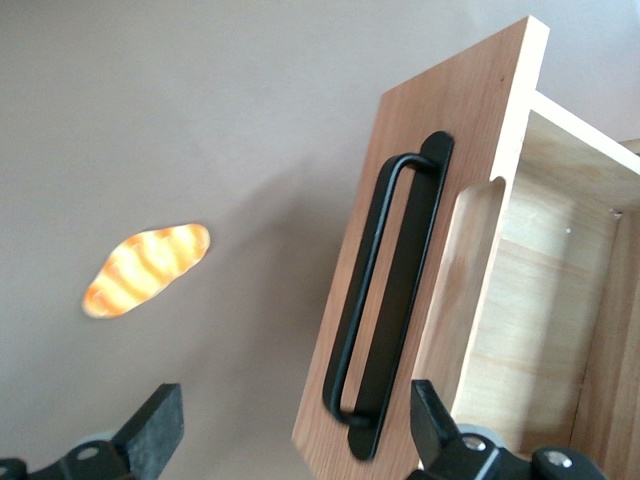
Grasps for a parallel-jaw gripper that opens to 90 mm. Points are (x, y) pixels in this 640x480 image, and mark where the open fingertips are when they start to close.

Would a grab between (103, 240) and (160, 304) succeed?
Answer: Yes

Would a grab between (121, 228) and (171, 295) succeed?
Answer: Yes

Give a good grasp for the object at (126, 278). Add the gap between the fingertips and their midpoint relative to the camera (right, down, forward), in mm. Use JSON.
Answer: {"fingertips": [[130, 230], [158, 300]], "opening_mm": 81, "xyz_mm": [-191, 21, 415]}

